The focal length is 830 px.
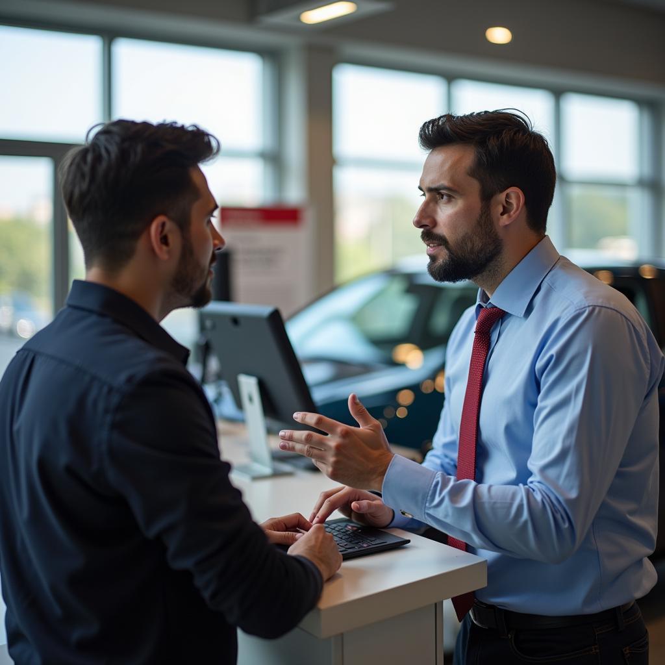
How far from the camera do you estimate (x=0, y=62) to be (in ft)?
18.3

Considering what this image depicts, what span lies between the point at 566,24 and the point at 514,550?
7.04 m

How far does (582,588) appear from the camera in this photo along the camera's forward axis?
1.54m

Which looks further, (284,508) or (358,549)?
(284,508)

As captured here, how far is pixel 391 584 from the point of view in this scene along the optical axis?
1.43 m

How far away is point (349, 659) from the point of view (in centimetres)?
144

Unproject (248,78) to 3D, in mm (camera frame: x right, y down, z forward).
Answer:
(-687, -2071, 6777)

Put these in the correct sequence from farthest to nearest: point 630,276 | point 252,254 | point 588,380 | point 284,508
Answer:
point 252,254, point 630,276, point 284,508, point 588,380

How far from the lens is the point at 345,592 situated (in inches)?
54.6

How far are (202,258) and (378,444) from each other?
0.50 meters

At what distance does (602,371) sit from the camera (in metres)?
1.44

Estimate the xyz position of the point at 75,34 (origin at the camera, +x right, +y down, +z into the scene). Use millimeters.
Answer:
(-1818, -2113, 5875)

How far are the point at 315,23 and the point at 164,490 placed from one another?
4104mm

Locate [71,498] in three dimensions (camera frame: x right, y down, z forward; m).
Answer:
(-0.35, 0.22, 1.10)

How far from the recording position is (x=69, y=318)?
1.21 metres

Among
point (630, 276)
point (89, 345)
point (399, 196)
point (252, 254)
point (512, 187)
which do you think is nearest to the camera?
point (89, 345)

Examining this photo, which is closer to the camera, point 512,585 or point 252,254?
point 512,585

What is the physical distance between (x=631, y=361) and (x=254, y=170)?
5.77m

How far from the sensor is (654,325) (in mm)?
3201

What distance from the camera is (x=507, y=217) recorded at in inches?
67.1

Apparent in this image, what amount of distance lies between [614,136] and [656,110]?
772mm

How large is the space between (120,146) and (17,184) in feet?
15.2

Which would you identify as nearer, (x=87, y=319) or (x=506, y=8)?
(x=87, y=319)
